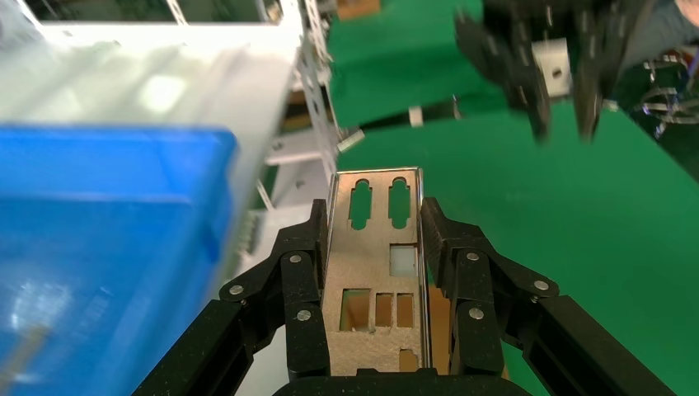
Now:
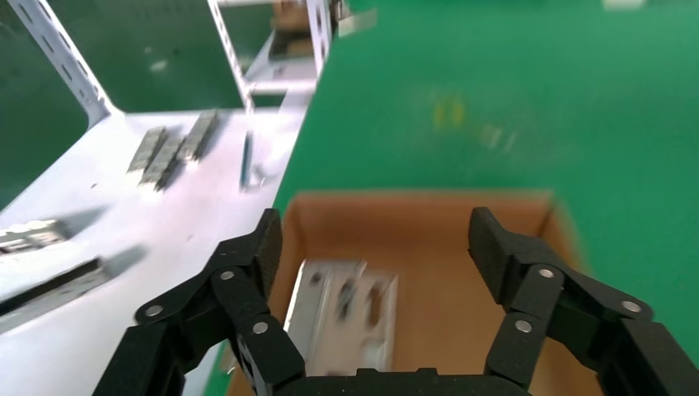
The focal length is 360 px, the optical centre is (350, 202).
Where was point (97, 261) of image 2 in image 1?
hidden
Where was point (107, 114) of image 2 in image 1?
hidden
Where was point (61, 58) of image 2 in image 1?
hidden
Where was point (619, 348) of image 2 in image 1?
on the gripper
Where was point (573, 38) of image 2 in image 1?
[500, 147]
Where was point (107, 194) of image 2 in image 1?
hidden
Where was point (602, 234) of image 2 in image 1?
hidden
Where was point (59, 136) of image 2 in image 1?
hidden
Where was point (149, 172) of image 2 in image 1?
hidden
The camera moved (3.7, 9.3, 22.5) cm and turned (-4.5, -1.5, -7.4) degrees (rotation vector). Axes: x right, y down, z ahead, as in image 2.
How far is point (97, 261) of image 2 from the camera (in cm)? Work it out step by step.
Match in image 1: hidden, so can't triangulate
Estimated depth ≈ 43.2 cm
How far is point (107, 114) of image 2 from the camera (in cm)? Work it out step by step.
Match in image 1: hidden, so can't triangulate
Estimated depth ≈ 72.0 cm
